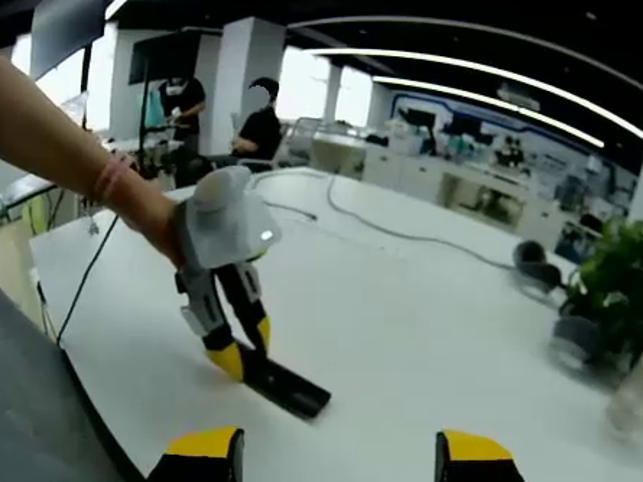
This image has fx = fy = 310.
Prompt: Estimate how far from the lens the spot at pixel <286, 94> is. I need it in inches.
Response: ~149.2 inches

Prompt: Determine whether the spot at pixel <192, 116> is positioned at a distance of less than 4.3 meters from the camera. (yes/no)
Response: yes

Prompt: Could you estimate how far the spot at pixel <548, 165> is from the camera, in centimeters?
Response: ~355.4 centimeters

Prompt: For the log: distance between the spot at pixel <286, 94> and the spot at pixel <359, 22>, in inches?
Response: ~55.2 inches

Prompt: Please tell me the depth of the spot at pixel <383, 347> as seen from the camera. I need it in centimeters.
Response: ~37.6 centimeters

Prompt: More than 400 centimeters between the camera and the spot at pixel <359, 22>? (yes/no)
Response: no

